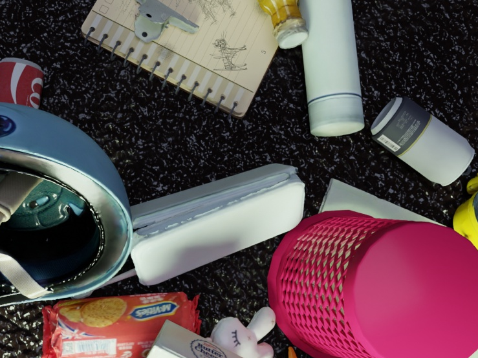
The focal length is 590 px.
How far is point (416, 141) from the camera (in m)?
0.699
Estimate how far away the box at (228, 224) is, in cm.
67.9
